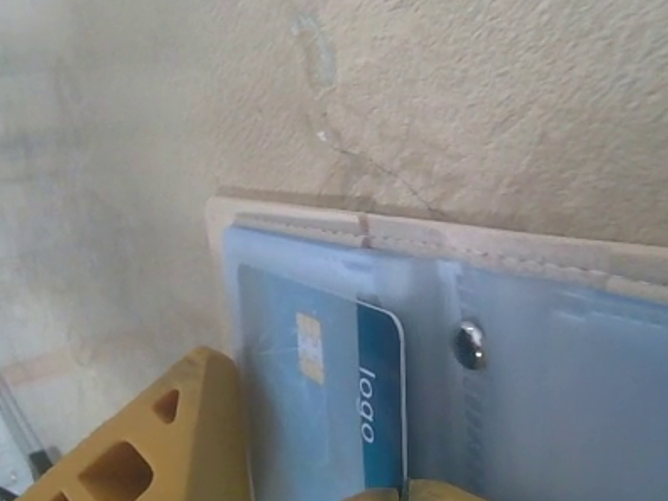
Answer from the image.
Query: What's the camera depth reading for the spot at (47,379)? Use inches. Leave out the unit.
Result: 15.9
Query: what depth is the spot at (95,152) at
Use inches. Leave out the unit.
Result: 8.7
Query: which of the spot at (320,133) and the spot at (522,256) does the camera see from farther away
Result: spot at (320,133)
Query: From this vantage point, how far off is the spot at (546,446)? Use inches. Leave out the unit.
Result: 3.1
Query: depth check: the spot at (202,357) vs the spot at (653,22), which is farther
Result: spot at (202,357)
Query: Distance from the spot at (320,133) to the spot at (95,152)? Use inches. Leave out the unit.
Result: 5.2
